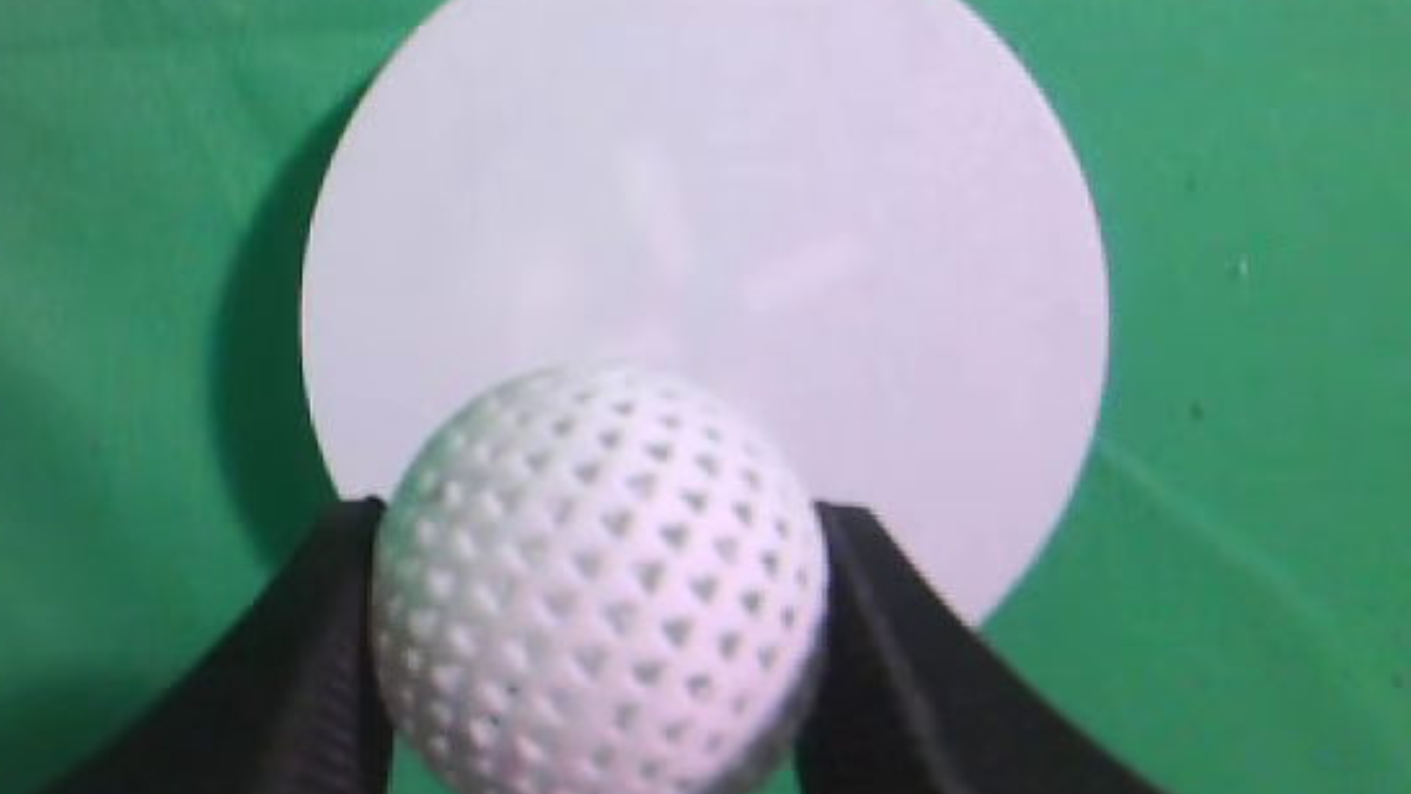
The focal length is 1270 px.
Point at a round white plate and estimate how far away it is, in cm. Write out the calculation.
Location: (714, 146)
Endpoints: (333, 158), (1108, 315)
Size in the image = √((1108 − 333)² + (315 − 158)²) = 791 px
True size ≈ 12.0 cm
Distance from the camera = focal length × true size / size in the image = 1270 × 12.0 / 791 = 19.3 cm
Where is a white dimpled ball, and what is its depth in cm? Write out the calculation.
Location: (598, 593)
Endpoints: (376, 607), (823, 607)
Size in the image = 823 − 376 = 447 px
True size ≈ 3.5 cm
Distance from the camera = focal length × true size / size in the image = 1270 × 3.5 / 447 = 9.9 cm
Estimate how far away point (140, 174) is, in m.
0.215
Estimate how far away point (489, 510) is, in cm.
9.9
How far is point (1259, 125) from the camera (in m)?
0.192
